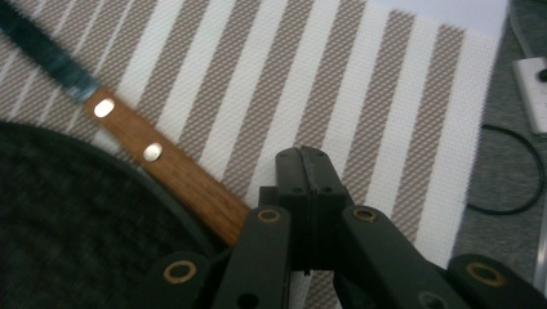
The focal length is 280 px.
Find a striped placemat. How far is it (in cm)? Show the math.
Location: (348, 77)
Edge pixels: (62, 43), (474, 151)
Size in pixels = √((474 - 62)² + (151 - 43)²) = 426 px
Actual size ≈ 18.4 cm
Depth = focal length · actual size / size in pixels = 280 · 18.4 / 426 = 12.1 cm
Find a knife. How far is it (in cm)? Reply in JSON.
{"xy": [201, 193], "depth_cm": 10.4}
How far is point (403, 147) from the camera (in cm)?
11.5
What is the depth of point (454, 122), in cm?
11.7
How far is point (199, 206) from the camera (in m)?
0.099
